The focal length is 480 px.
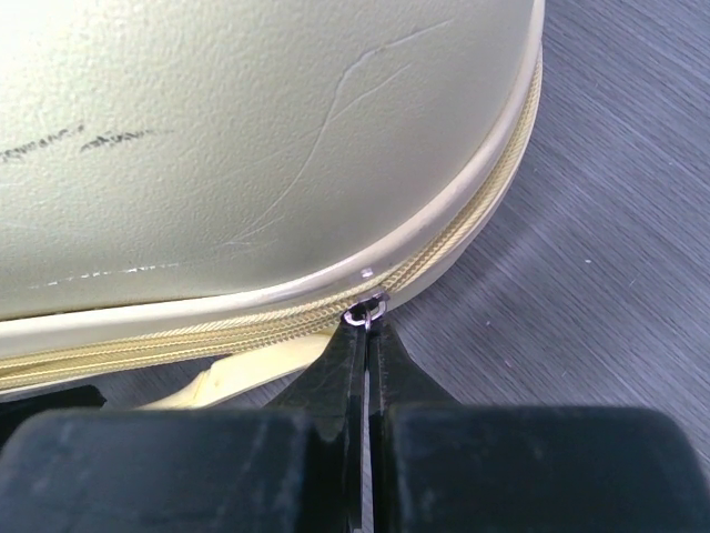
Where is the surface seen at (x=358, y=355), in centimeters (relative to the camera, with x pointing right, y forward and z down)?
(0.1, 10.9, 2.0)

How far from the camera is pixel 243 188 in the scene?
0.258ft

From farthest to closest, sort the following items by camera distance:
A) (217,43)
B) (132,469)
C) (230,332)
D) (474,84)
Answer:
(230,332) > (474,84) > (217,43) > (132,469)

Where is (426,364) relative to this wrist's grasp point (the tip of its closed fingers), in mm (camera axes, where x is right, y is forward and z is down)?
(32, 91, 30)

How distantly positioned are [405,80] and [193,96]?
0.032 meters

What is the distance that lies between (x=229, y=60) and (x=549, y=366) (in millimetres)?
213

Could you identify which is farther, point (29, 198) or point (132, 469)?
point (29, 198)

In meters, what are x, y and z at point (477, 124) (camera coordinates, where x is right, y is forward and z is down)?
(0.024, 0.091, -0.027)

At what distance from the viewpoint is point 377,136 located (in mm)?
81

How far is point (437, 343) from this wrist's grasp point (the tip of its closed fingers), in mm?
101

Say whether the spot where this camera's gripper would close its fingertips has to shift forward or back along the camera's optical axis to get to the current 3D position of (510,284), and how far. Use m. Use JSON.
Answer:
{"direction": "forward", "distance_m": 0.089}

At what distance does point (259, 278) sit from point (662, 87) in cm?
24.5

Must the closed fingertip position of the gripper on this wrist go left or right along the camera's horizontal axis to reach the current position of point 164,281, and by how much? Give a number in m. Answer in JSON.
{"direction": "left", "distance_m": 0.040}

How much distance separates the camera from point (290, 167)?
3.10 inches

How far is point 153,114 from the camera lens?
65 millimetres

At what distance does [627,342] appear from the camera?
0.729 ft

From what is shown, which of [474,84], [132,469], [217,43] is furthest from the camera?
[474,84]

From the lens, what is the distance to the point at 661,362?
218 millimetres

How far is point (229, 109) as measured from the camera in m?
0.068

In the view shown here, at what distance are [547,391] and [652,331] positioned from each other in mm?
58

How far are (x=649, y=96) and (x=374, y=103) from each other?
23.0 cm

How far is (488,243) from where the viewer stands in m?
0.244

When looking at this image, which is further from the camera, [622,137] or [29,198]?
[622,137]

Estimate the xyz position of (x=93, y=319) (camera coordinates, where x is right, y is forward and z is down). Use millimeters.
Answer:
(-51, 95, 10)

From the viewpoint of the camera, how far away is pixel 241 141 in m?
0.072

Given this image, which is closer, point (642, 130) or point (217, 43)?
point (217, 43)
